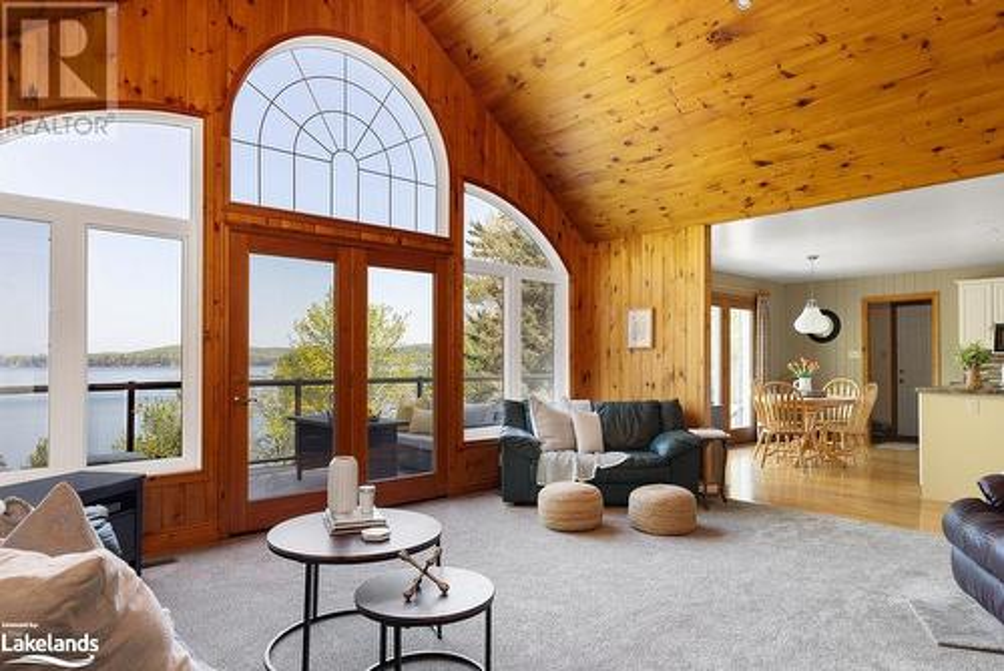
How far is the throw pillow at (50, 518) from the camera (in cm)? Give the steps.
Opposite edges: (0, 544), (102, 545)
True size ≈ 22.9 cm
Size in the image = sqrt((102 - 0)^2 + (545 - 544)^2) = 102 px
Focal length ≈ 630 px
Depth = focal length * true size / size in the image = 630 * 22.9 / 102 = 141.4 cm
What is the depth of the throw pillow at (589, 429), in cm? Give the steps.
Opposite edges: (584, 410), (591, 453)
True size ≈ 35.9 cm
Size in the image = sqrt((591 - 584)^2 + (453 - 410)^2) = 44 px
Depth = focal length * true size / size in the image = 630 * 35.9 / 44 = 514.0 cm
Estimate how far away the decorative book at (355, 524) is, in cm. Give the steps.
Opposite edges: (323, 522), (387, 521)
True size ≈ 25.4 cm
Size in the image = sqrt((387 - 323)^2 + (522 - 521)^2) = 64 px
Depth = focal length * true size / size in the image = 630 * 25.4 / 64 = 250.0 cm
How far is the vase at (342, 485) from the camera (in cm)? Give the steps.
Opposite edges: (342, 455), (342, 515)
True size ≈ 24.6 cm
Size in the image = 515 - 455 = 60 px
Depth = focal length * true size / size in the image = 630 * 24.6 / 60 = 258.3 cm
